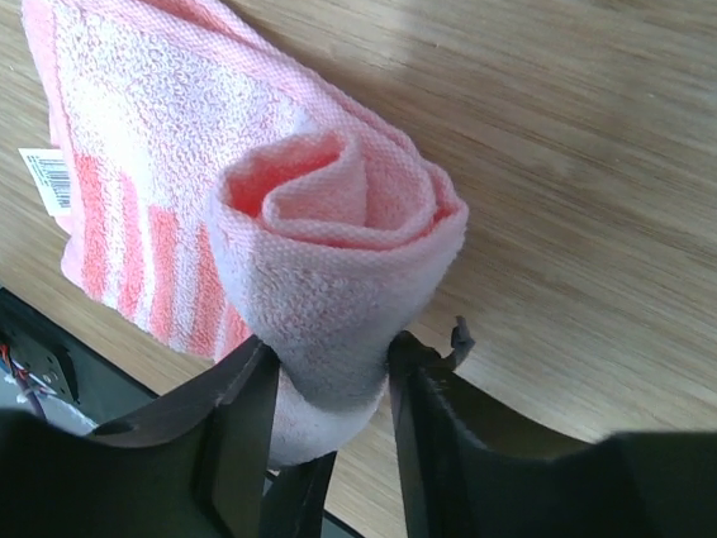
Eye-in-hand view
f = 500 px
How far away does the bench located at (593, 163) sit from the point where this was shot? Answer in centimetres. Number only.
10.7
Tell me the distance between the striped towel located at (340, 227) and the bench located at (593, 163). Answer in centimetres. Number only.
5.6
Find the depth of the spot at pixel (323, 222). Answer in centimetres. Number only.
10.6
How far do you reckon the spot at pixel (240, 170) is from the spot at pixel (393, 108)? Answer in centimetres. Number only.
4.1
